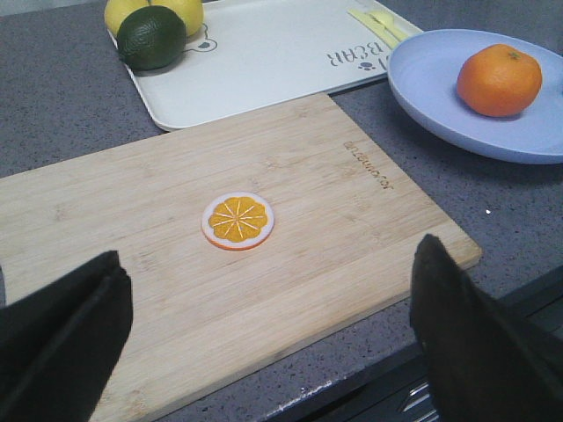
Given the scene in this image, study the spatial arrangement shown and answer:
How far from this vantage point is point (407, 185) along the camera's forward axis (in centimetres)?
37.1

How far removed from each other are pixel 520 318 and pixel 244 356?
220mm

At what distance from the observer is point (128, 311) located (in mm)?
100

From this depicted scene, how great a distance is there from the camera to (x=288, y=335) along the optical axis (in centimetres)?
28.1

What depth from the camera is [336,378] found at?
0.27 metres

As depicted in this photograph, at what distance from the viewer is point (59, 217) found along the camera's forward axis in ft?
1.12

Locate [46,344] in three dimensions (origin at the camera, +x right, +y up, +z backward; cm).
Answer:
(-4.0, -2.6, -7.3)

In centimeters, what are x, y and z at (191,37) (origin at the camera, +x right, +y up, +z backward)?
(-12.1, 20.6, -57.8)

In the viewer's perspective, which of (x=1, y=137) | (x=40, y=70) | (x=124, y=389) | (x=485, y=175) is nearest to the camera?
(x=124, y=389)

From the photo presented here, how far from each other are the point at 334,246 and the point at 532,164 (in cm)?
22.6

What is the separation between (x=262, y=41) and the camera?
573 millimetres

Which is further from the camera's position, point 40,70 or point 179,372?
point 40,70

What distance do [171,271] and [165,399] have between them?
0.284 ft

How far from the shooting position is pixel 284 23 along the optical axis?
0.61 m

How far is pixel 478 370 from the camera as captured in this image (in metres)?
0.08

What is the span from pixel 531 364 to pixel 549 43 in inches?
25.79

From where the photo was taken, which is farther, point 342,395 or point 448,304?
point 342,395

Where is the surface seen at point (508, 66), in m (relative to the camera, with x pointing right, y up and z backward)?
(0.218, 0.121, -0.421)

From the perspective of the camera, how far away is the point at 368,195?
36.5 cm

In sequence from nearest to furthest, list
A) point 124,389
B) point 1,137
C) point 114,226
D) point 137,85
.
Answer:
point 124,389, point 114,226, point 1,137, point 137,85

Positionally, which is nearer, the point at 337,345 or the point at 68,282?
the point at 68,282

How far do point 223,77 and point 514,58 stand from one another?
30.8 cm

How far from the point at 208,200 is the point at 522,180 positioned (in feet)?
0.94
